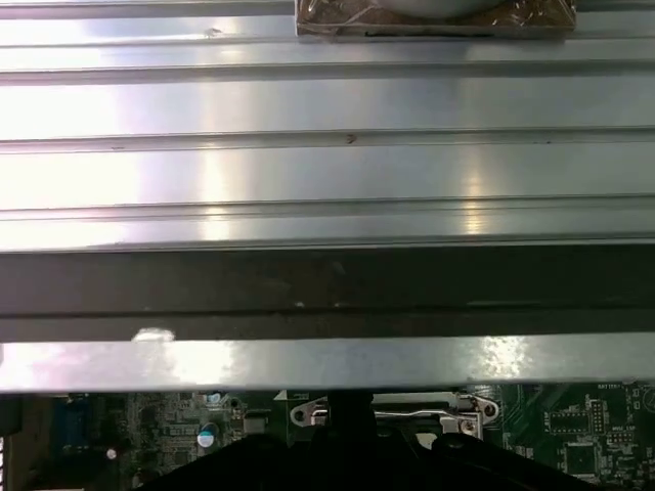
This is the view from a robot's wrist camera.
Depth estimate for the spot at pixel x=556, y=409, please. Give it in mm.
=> The depth is 201 mm.
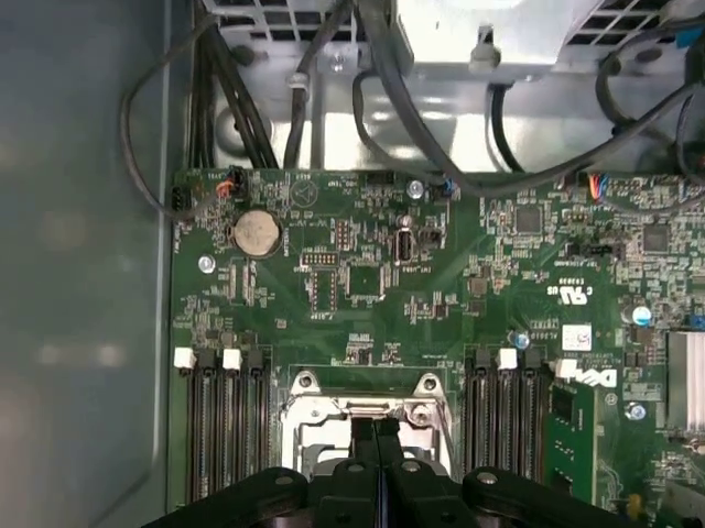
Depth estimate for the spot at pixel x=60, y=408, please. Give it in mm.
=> The depth is 129 mm.
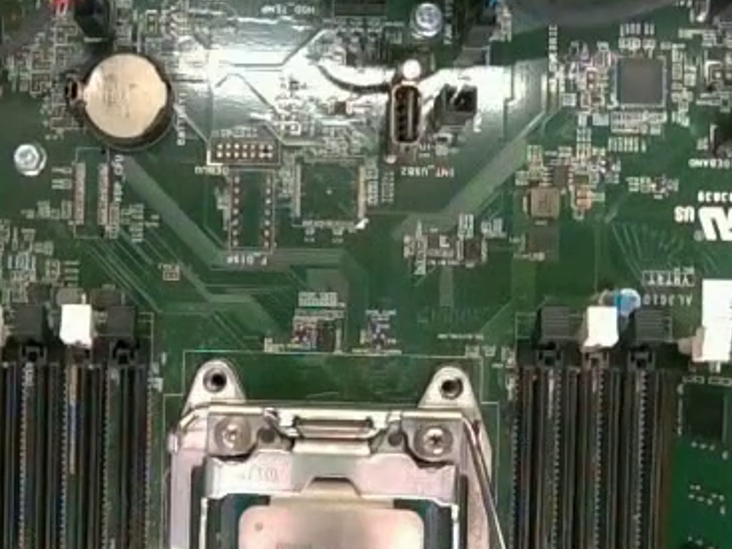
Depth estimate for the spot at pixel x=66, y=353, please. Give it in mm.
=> The depth is 176 mm.
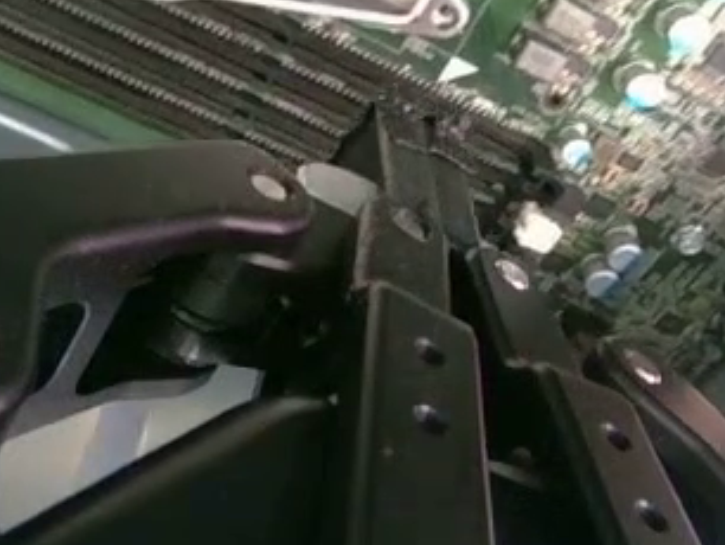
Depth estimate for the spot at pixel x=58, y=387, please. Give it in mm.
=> The depth is 92 mm.
